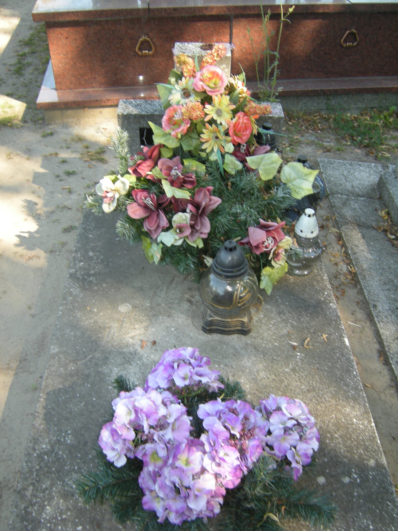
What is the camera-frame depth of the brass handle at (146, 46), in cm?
260.7
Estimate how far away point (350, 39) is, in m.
2.71
